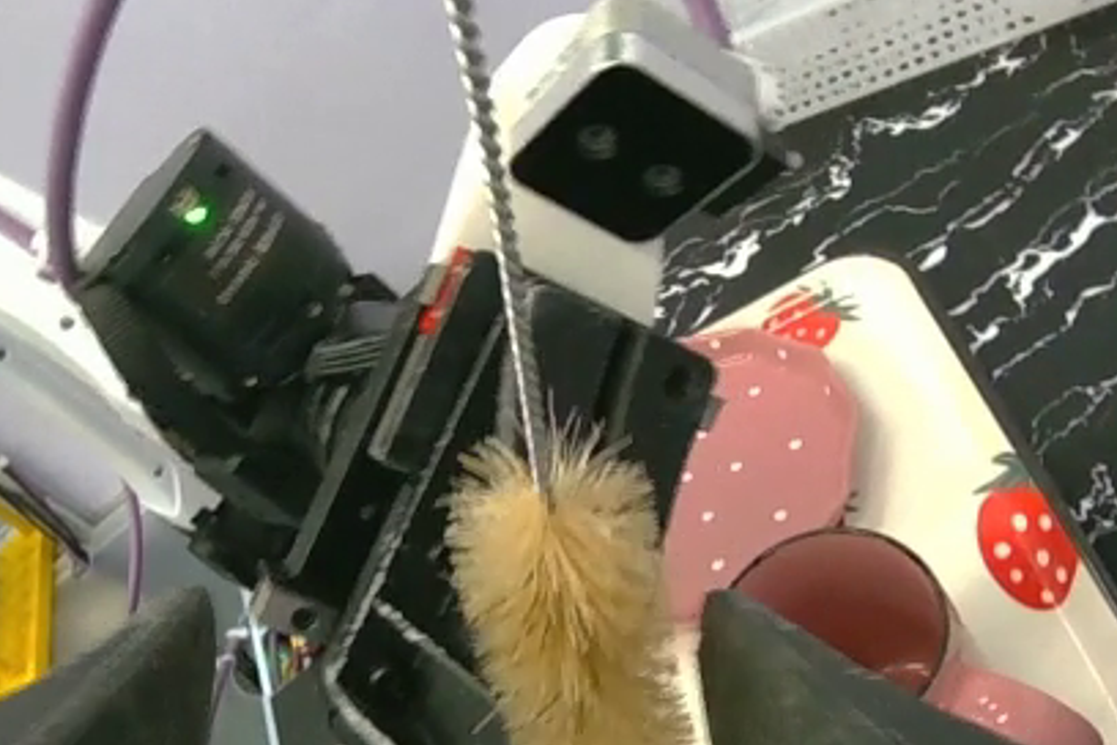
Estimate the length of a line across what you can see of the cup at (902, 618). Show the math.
True size ≈ 12.3 cm
Endpoints: (777, 542), (1098, 737)
Size in the image = sqrt((1098 - 777)^2 + (737 - 542)^2) = 376 px
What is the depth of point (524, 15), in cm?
85.6
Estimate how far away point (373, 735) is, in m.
0.216
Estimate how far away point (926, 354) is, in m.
0.562
